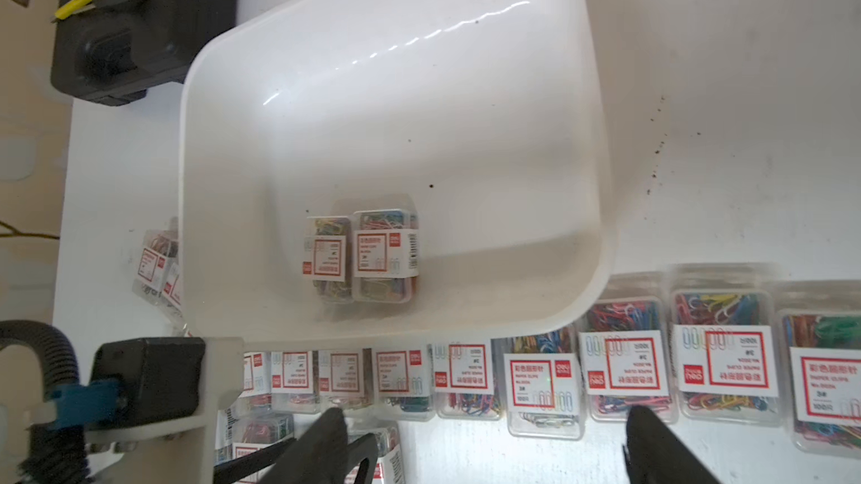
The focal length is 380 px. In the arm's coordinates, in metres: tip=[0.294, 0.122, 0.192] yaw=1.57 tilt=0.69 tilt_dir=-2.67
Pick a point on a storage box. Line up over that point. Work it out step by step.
Storage box: pixel (401, 80)
Where the gripper would land: (572, 335)
Offset right in the picture ≈ -0.144 m
Offset up in the picture ≈ 0.193 m
Picture right, in the arm's axes = (cos(yaw), sin(yaw)) = (cos(1.57), sin(1.57)) = (0.001, 1.000)
Picture up, in the arm's axes = (-sin(yaw), cos(yaw)) = (-1.000, 0.001)
Move = offset right * picture right + offset up * picture up = -0.144 * (0.001, 1.000) + 0.193 * (-1.000, 0.001) = (-0.193, -0.144) m
Goal = tip + move = (0.294, 0.122) + (-0.193, -0.144) = (0.101, -0.022) m
Distance to move = sqrt((-0.193)^2 + (-0.144)^2) = 0.241 m
Lined up already (within 0.02 m)? 0.241 >= 0.02, so no
